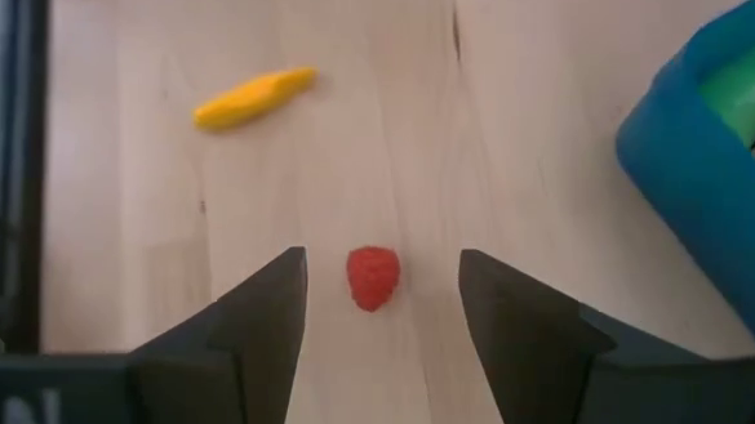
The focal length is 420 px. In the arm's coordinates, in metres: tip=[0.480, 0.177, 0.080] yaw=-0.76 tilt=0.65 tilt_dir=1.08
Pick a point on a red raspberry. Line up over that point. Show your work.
Red raspberry: at (374, 279)
Going straight down, the gripper lands at: (409, 291)
Gap right in the image ≈ -0.013 m
Gap up in the image ≈ 0.004 m
Image right, in the arm's axes = (cos(yaw), sin(yaw)) = (cos(-0.76), sin(-0.76)) = (0.725, -0.689)
Image up, in the arm's axes = (-sin(yaw), cos(yaw)) = (0.689, 0.725)
Move = gap right × image right + gap up × image up = -0.013 × (0.725, -0.689) + 0.004 × (0.689, 0.725) = (-0.007, 0.012) m
Target = tip + move = (0.480, 0.177) + (-0.007, 0.012) = (0.473, 0.189) m
Distance to move = √((-0.007)² + 0.012²) = 0.014 m
Lined up to begin with (within 0.02 m)? 0.014 < 0.02, so yes
